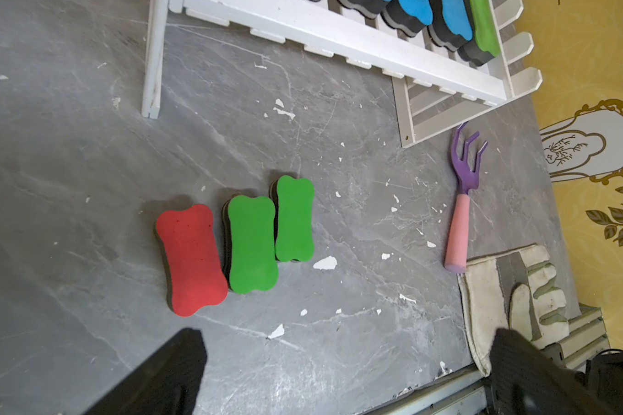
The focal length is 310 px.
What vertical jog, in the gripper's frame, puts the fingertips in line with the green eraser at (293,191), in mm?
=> Down: 53 mm
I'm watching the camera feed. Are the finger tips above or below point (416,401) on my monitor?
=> Above
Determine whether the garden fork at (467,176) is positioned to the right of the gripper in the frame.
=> Yes
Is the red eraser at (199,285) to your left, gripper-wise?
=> Yes
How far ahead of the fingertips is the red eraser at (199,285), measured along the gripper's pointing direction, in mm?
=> 100 mm
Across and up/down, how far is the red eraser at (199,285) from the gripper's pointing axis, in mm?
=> Left: 103 mm; down: 78 mm
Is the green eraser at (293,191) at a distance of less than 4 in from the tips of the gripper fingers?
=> No
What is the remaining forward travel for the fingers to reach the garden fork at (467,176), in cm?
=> 34.2 cm
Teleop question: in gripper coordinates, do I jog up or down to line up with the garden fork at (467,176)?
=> Down
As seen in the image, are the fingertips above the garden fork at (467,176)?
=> No
